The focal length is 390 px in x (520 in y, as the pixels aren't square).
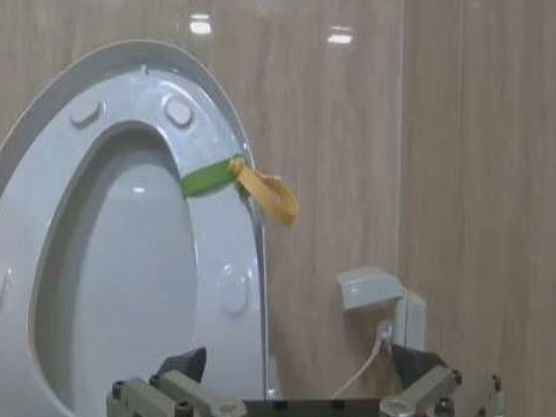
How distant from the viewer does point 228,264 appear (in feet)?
1.582

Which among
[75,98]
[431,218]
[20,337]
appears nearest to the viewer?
[20,337]

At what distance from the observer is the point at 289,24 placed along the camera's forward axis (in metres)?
0.843

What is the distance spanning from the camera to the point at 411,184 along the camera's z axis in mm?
811

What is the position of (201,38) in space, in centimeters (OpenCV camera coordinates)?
(-16.2, -26.9, 83.3)

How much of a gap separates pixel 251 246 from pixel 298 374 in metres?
0.374

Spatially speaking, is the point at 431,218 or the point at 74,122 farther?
the point at 431,218

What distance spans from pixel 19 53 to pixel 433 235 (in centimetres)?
88.3

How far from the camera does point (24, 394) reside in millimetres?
434

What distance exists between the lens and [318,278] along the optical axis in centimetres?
79.8

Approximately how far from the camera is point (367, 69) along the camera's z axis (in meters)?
0.840

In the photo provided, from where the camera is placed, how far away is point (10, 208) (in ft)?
1.662

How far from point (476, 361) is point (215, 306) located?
0.383 metres

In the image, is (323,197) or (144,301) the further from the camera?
(323,197)

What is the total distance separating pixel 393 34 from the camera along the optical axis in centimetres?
84.9

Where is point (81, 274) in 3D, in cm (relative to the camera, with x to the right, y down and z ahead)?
(-27.3, 6.9, 53.3)

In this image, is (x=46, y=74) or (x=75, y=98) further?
(x=46, y=74)

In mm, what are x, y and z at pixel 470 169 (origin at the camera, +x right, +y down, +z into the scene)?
(297, -45, 588)

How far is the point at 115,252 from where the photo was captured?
54.2 cm

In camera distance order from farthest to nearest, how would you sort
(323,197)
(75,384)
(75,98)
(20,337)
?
(323,197) > (75,98) > (75,384) > (20,337)

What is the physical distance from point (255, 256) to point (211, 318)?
0.079 m

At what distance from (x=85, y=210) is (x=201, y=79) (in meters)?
0.217

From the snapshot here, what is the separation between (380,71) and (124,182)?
56.1cm
